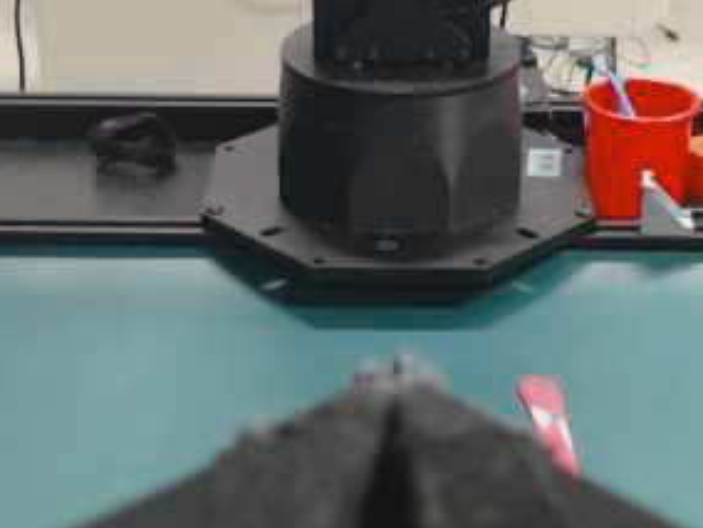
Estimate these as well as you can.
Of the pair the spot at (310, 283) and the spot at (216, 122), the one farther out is the spot at (216, 122).
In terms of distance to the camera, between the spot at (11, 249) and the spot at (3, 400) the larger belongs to the spot at (11, 249).
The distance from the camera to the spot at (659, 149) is 84.9 cm.
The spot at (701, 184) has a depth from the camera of 89.1 cm.
